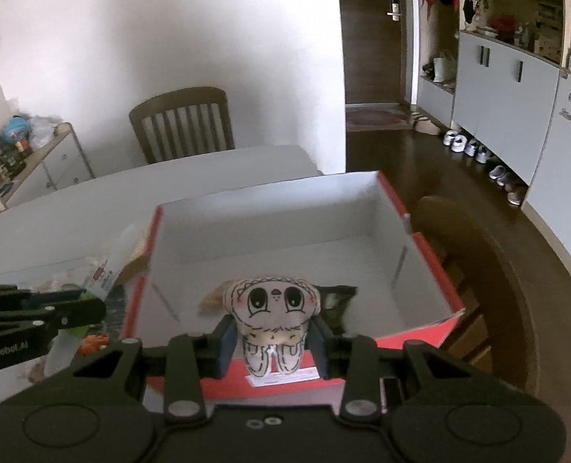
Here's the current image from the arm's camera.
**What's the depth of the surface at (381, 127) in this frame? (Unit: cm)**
I'd estimate 220.3 cm.

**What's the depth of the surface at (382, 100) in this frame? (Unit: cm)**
I'd estimate 252.0 cm.

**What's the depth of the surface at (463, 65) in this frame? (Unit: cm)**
I'd estimate 155.7 cm.

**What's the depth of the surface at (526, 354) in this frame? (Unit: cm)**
I'd estimate 21.9 cm.

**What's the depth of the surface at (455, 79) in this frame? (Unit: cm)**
I'd estimate 188.3 cm.

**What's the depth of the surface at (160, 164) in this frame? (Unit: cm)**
I'd estimate 61.6 cm.

